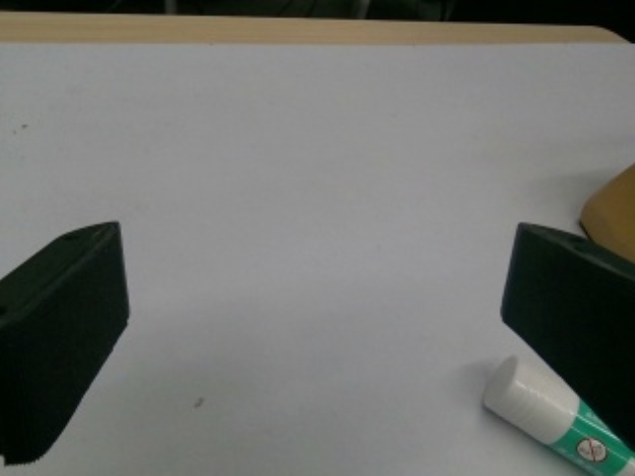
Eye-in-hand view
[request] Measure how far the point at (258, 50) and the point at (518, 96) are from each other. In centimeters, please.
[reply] ~23.6 centimeters
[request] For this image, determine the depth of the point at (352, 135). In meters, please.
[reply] Around 0.309 meters.
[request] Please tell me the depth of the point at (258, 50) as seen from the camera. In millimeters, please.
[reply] Roughly 363 millimeters.
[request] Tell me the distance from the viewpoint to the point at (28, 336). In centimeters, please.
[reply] Estimated at 5.8 centimeters.
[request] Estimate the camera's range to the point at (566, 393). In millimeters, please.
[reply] Roughly 181 millimeters from the viewpoint.
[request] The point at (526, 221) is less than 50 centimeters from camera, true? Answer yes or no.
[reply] yes
